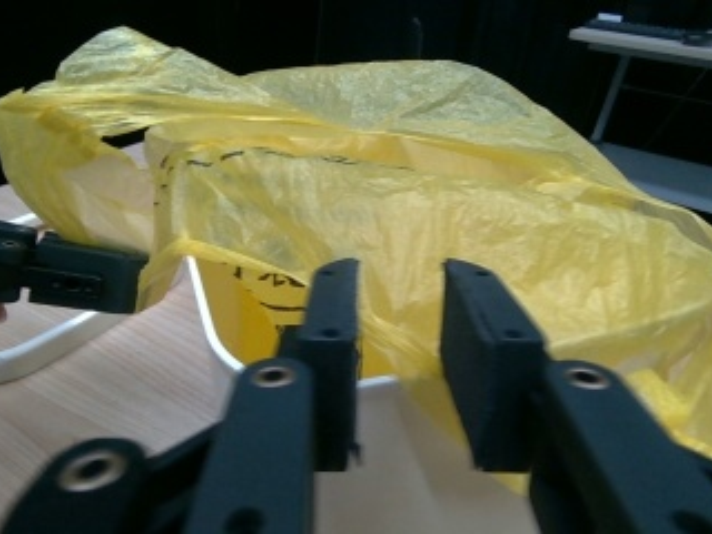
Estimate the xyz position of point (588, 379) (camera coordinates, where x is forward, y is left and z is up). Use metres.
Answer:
(0.070, -0.034, -0.016)

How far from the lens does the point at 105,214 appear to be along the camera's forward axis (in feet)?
0.60

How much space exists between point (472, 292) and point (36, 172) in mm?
163

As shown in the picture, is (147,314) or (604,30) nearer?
(147,314)

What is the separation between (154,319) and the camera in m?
0.33

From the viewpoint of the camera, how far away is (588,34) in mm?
1268

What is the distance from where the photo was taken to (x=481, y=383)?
0.08 meters

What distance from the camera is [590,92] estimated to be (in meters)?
1.74

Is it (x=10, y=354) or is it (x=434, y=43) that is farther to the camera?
(x=434, y=43)

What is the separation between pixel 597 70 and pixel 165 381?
188.2 cm

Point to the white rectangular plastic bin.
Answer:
(221, 334)

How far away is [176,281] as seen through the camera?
1.209ft

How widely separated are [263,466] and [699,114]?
2.02 meters

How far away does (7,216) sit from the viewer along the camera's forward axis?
427 millimetres

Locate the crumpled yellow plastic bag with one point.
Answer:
(421, 210)

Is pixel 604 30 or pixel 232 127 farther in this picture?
pixel 604 30

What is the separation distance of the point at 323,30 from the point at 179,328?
128.1cm

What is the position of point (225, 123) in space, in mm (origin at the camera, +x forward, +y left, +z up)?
(173, 47, 52)

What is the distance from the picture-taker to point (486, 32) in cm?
192.1
